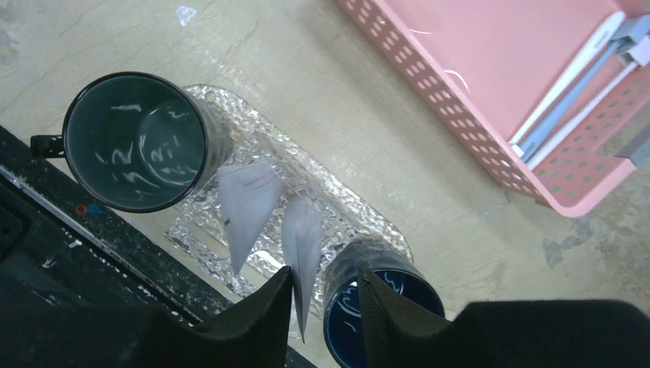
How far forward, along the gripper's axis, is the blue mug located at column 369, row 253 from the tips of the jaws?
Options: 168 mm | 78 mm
78 mm
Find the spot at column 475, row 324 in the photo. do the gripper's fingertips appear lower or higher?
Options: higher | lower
higher
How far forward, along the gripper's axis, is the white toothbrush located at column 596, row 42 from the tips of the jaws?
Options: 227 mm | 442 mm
227 mm
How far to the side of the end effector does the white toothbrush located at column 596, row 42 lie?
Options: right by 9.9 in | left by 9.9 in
right by 9.9 in
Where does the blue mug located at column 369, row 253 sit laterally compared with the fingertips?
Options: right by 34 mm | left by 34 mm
right by 34 mm
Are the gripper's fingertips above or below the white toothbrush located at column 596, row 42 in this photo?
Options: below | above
below
